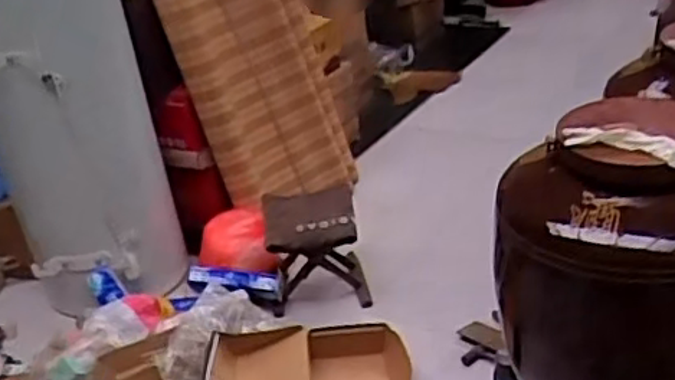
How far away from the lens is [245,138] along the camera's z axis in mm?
2365

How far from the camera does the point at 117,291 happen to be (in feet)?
7.001

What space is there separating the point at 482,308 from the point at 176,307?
2.692 ft

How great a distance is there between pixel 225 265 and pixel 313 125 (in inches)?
22.46

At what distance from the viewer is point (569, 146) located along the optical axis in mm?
1199

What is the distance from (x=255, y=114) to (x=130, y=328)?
724mm

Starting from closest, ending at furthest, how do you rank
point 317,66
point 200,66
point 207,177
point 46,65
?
point 46,65 < point 200,66 < point 207,177 < point 317,66

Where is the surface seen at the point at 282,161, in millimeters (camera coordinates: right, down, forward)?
(-169, -86, 2509)

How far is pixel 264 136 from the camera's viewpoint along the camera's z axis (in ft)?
7.975

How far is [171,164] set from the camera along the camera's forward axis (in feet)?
7.714

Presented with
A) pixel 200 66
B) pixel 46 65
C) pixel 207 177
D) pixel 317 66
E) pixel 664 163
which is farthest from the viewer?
pixel 317 66

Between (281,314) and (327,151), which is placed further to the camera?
(327,151)

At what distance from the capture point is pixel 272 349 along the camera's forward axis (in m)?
1.936

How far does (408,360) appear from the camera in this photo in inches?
78.06

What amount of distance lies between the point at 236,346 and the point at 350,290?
16.66 inches

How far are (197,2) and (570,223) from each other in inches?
48.58

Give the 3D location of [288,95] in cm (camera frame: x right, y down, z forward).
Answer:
(-14.9, -28.6, 247.5)

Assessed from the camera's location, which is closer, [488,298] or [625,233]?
[625,233]

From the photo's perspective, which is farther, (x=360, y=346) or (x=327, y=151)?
(x=327, y=151)

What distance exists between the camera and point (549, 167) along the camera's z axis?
1.261m

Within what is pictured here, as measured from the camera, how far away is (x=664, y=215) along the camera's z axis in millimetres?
1158

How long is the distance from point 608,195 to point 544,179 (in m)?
0.131

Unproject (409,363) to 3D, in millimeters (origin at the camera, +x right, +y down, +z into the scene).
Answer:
(179, 431, 1981)
